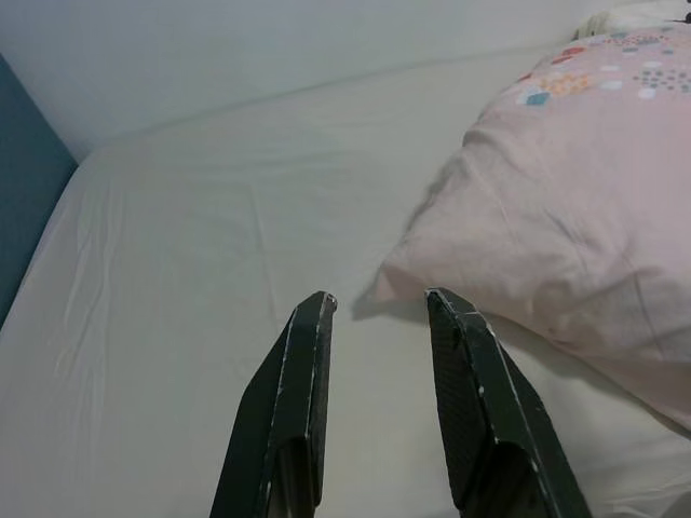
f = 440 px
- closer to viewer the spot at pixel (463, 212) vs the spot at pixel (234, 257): spot at pixel (463, 212)
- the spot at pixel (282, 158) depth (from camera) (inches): 32
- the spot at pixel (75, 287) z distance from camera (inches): 26
